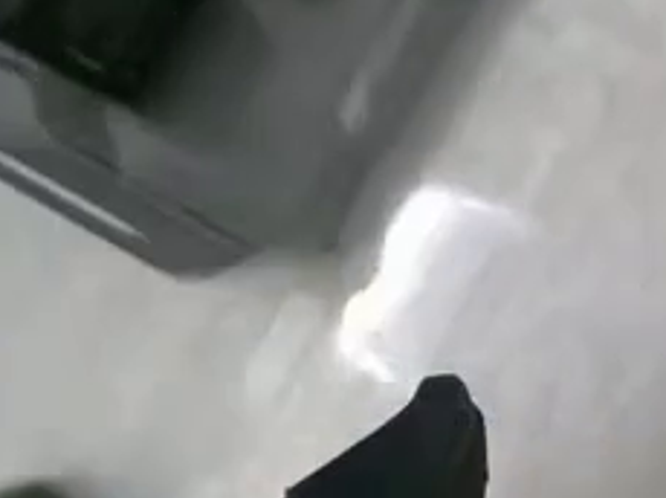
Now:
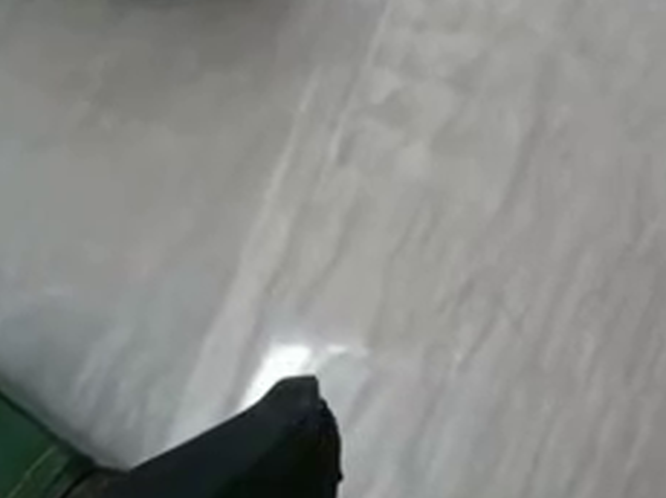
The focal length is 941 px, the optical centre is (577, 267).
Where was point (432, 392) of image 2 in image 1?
out of view
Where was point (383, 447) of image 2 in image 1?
out of view
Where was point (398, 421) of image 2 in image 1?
out of view
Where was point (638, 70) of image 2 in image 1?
out of view
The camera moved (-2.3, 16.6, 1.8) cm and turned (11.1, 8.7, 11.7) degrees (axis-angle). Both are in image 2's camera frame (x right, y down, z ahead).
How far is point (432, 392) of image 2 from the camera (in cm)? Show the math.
Same point in image 1: out of view, so can't triangulate
Estimated depth: about 27.1 cm
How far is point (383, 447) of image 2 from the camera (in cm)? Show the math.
Same point in image 1: out of view, so can't triangulate
Estimated depth: about 26.5 cm
